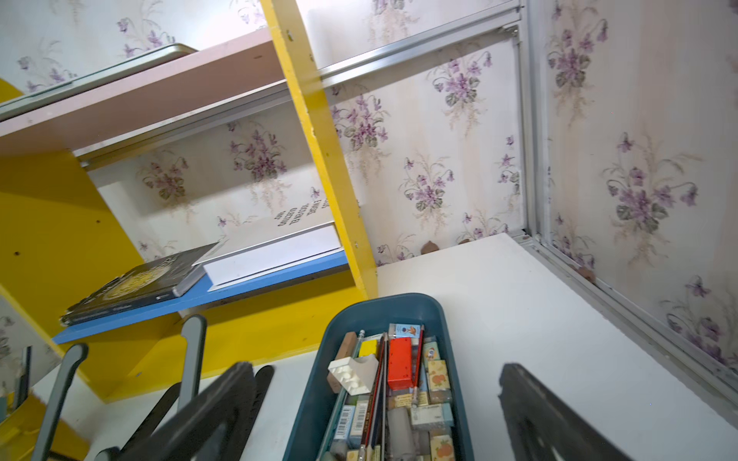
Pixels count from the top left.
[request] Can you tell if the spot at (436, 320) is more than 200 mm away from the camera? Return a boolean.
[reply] true
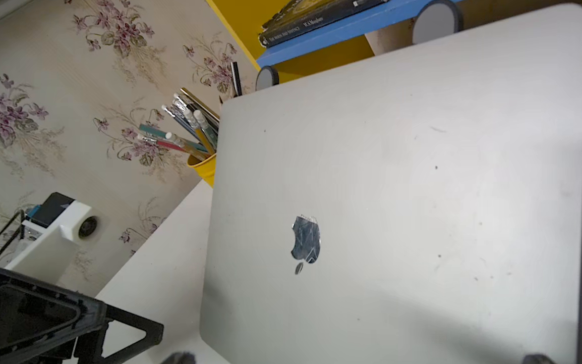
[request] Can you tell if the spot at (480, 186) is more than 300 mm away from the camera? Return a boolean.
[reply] false
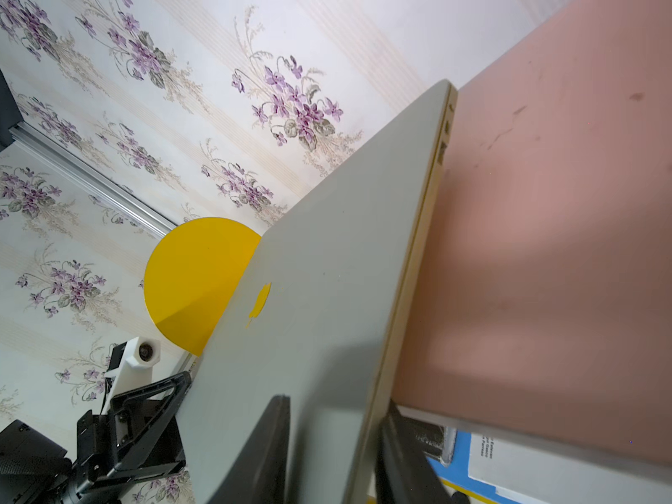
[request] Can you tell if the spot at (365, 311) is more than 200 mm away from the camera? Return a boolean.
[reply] false
